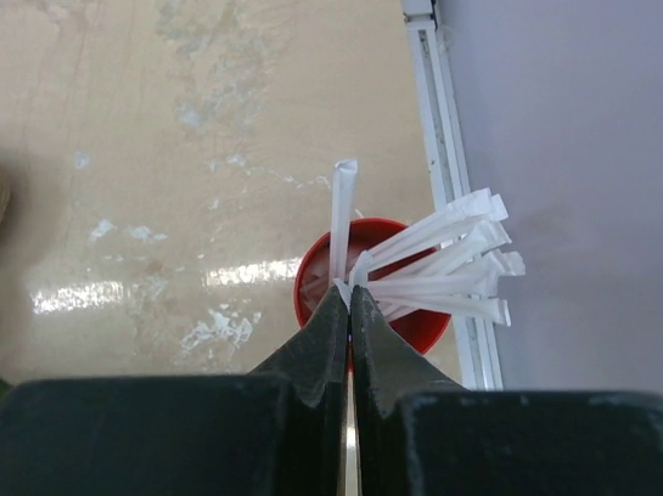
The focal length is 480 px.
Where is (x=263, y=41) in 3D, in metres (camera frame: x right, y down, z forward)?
(-0.069, -0.210, 0.486)

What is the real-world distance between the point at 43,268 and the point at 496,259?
410 millimetres

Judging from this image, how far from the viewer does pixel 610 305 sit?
0.320m

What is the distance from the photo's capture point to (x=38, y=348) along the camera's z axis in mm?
451

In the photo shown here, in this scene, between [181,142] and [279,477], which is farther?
[181,142]

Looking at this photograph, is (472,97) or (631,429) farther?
(472,97)

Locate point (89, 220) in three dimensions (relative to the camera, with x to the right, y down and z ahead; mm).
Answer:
(-229, -26, 463)

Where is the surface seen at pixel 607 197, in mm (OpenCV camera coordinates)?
(186, -34, 310)

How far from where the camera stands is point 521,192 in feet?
1.400

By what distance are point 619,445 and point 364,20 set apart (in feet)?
1.735

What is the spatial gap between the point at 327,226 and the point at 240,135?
12.5 cm

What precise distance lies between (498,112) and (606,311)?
0.218 meters

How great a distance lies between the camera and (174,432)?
3.2cm

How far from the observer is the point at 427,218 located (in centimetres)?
30.2

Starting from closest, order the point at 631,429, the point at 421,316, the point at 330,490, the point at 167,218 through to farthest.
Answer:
the point at 631,429, the point at 330,490, the point at 421,316, the point at 167,218

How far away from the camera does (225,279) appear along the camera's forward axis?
1.527ft

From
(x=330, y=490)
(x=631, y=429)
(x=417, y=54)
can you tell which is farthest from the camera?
(x=417, y=54)

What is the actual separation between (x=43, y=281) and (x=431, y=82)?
0.437 metres

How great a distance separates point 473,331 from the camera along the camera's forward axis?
0.487 m

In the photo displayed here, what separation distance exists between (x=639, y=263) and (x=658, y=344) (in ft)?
0.165

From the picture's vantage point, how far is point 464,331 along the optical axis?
482 mm

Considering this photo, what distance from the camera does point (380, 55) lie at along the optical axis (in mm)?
492
